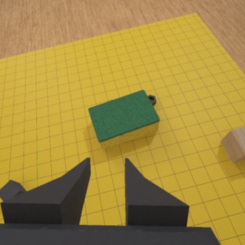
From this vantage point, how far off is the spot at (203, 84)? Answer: 376 millimetres
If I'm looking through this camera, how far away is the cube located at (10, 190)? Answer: 272 millimetres
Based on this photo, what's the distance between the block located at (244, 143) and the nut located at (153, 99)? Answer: 164 millimetres
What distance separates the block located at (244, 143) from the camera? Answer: 268 millimetres
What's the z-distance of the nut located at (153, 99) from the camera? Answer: 359 millimetres
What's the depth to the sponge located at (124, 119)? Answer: 304 millimetres
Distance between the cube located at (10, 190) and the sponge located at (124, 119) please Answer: 203 millimetres
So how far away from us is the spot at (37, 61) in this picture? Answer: 449 millimetres
